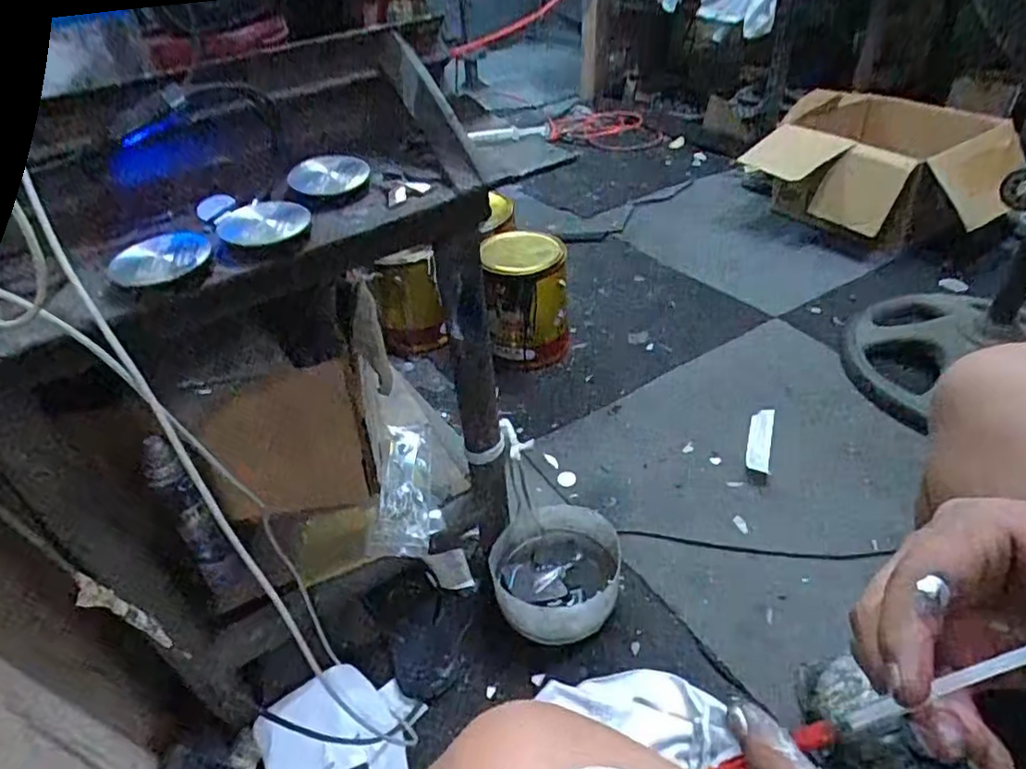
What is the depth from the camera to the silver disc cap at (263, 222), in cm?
40.5
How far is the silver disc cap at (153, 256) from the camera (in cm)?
37.7
